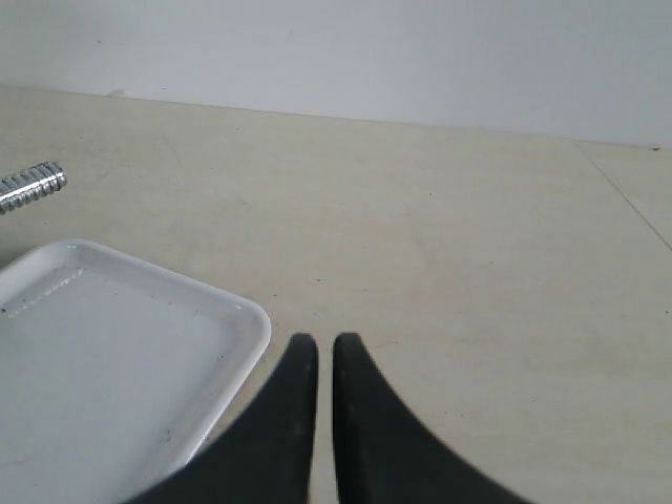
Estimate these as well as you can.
Point to the tray. -> 95,379
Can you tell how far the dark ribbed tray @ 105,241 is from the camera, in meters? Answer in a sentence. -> I'd need a view that shows the dark ribbed tray, and this one doesn't.
